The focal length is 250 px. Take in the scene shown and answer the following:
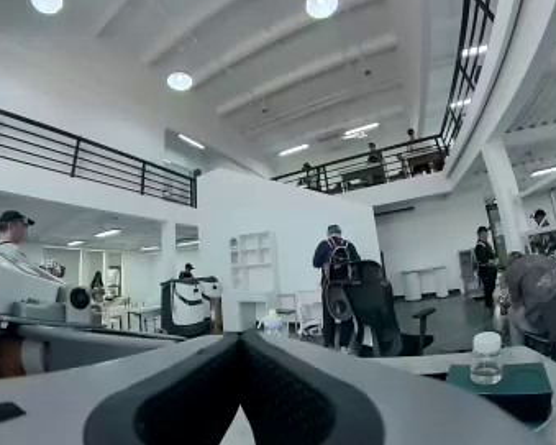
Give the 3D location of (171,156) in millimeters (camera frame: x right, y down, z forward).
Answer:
(-2873, -1797, 6188)

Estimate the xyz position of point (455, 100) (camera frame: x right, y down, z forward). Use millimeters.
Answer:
(3585, -2336, 4194)

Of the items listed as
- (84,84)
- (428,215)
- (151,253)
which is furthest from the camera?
(151,253)

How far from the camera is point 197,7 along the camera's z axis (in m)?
3.92

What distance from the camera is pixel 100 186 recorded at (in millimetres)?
3827

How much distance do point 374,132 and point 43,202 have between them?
9680mm

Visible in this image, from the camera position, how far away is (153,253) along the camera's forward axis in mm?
7538

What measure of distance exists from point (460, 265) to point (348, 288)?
5.35m

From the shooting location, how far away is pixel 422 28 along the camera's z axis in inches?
159.75

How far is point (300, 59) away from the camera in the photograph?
5941 millimetres

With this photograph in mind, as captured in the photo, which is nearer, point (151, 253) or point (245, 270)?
point (245, 270)

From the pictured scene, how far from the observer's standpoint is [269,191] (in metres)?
5.22

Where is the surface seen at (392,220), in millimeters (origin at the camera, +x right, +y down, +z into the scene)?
(3028, -31, 6380)

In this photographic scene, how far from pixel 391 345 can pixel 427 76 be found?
6.54m

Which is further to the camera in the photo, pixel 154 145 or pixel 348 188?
pixel 348 188

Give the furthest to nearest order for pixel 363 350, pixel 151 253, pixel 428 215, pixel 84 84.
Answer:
pixel 151 253 → pixel 428 215 → pixel 84 84 → pixel 363 350

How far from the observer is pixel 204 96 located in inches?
263.12

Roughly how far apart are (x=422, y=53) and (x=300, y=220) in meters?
4.77

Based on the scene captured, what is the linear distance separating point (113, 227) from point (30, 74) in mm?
3664

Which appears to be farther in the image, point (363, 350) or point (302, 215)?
point (302, 215)

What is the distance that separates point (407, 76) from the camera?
20.079ft

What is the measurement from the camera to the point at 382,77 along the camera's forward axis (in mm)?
6671

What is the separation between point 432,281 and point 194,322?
18.577ft
